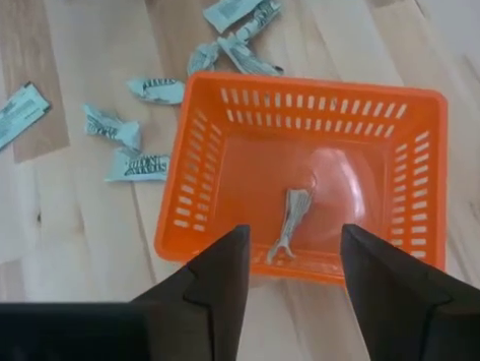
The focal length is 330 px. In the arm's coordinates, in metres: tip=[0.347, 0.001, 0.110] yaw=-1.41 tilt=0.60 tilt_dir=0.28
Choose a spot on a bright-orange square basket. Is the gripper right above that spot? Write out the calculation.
Bright-orange square basket: pixel (305, 173)
Going straight down, the gripper lands at: (294, 250)
Error right in the picture ≈ 0.009 m
Error up in the picture ≈ 0.054 m
Picture right, in the arm's axes = (cos(yaw), sin(yaw)) = (cos(-1.41), sin(-1.41)) = (0.160, -0.987)
Picture up, in the arm's axes = (-sin(yaw), cos(yaw)) = (0.987, 0.160)
Move = error right × picture right + error up × picture up = 0.009 × (0.160, -0.987) + 0.054 × (0.987, 0.160) = (0.055, 0.000) m
Goal = tip + move = (0.347, 0.001) + (0.055, 0.000) = (0.402, 0.001) m
Length of the move = √(0.055² + 0.000²) = 0.055 m
Lined up (within 0.02 m)? 0.055 ≥ 0.02, so no
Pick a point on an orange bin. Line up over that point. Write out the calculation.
Orange bin: pixel (202, 169)
Going straight down, the gripper lands at: (294, 250)
Error right in the picture ≈ -0.061 m
Error up in the picture ≈ 0.051 m
Picture right, in the arm's axes = (cos(yaw), sin(yaw)) = (cos(-1.41), sin(-1.41)) = (0.160, -0.987)
Picture up, in the arm's axes = (-sin(yaw), cos(yaw)) = (0.987, 0.160)
Move = error right × picture right + error up × picture up = -0.061 × (0.160, -0.987) + 0.051 × (0.987, 0.160) = (0.041, 0.068) m
Goal = tip + move = (0.347, 0.001) + (0.041, 0.068) = (0.388, 0.069) m
Length of the move = √(0.041² + 0.068²) = 0.079 m
Lined up already (within 0.02 m)? 0.079 ≥ 0.02, so no
